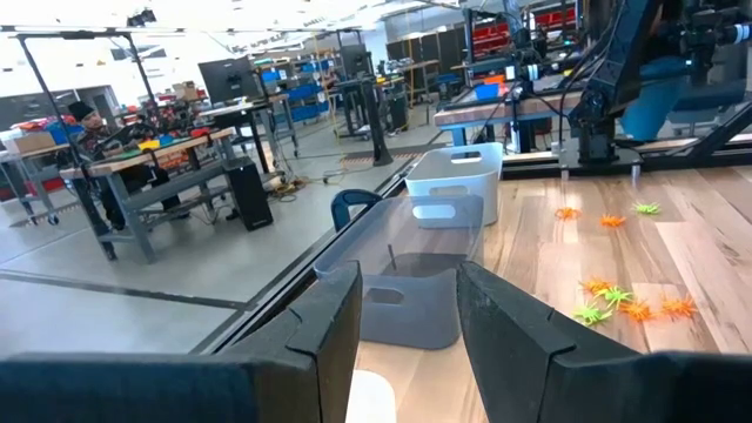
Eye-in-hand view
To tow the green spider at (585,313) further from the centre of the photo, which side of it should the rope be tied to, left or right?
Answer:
right
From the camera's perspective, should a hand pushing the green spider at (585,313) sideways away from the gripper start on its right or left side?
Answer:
left
